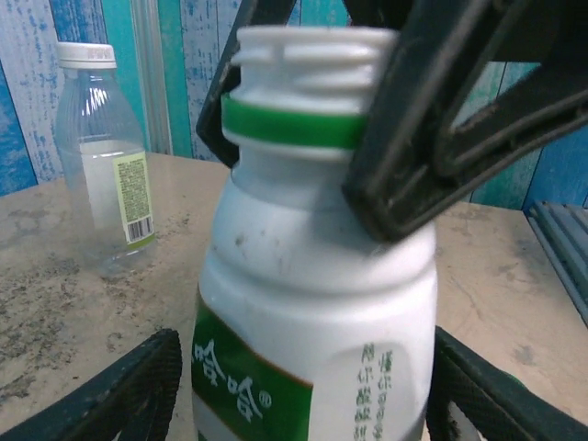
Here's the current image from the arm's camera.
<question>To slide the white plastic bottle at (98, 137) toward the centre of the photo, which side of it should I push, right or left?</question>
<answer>left</answer>
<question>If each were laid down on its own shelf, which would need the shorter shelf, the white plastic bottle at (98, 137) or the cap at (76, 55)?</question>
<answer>the cap</answer>
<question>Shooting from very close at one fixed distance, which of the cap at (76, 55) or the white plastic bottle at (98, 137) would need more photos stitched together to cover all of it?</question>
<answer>the white plastic bottle</answer>
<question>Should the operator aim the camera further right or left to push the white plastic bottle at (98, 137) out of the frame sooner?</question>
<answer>right</answer>
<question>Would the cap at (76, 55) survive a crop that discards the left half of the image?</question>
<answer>no</answer>
